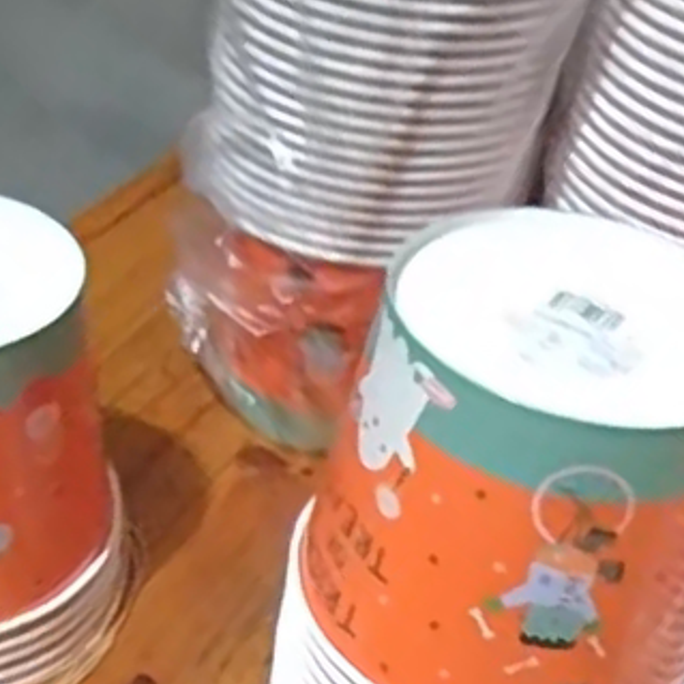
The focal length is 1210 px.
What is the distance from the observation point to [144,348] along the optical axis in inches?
29.05

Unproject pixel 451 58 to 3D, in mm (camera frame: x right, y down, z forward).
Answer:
(48, -124, 555)

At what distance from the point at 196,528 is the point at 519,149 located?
0.808 feet

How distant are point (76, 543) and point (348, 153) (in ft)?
0.715

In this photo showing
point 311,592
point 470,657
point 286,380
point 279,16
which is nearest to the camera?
point 470,657

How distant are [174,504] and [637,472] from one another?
32.4 centimetres

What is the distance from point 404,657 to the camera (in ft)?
1.394

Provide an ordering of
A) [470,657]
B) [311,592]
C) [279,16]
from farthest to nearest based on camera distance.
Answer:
[279,16] → [311,592] → [470,657]

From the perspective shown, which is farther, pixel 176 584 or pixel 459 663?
pixel 176 584

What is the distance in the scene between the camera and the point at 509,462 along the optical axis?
377mm

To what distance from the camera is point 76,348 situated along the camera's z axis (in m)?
0.477

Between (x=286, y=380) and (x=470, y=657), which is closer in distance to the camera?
(x=470, y=657)

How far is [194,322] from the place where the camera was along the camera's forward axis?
0.678m

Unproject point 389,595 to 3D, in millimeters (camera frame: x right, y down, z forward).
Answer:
(17, 89, 423)

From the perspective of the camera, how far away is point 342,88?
556 mm

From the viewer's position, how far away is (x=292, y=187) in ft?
1.872

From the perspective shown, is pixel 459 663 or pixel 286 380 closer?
pixel 459 663

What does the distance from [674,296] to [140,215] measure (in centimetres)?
49.9

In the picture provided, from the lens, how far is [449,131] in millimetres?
571

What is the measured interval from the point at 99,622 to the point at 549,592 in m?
0.234

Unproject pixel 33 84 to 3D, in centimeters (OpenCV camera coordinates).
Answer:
(-28.4, -23.6, 112.0)

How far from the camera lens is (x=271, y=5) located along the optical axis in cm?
54.4

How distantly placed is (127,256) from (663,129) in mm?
387
